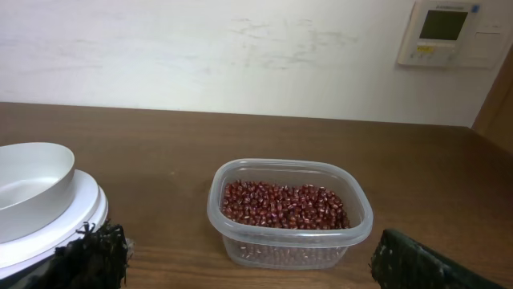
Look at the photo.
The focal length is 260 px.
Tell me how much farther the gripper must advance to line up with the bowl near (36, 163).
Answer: Around 19.1 centimeters forward.
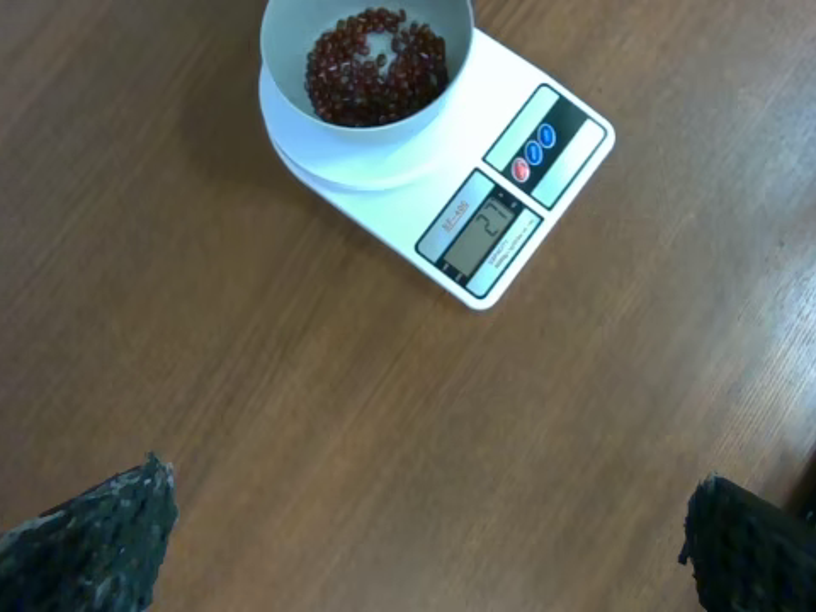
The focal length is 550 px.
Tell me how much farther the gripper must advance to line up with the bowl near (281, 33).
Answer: Around 29.2 centimeters forward.
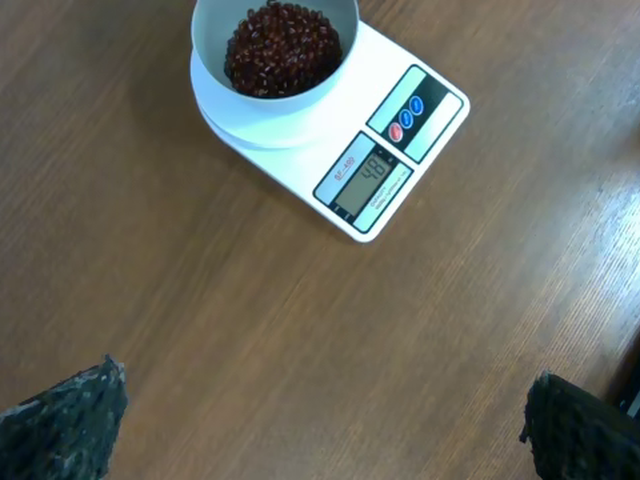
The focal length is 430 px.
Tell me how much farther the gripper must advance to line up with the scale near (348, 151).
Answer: Around 28.0 centimeters forward.
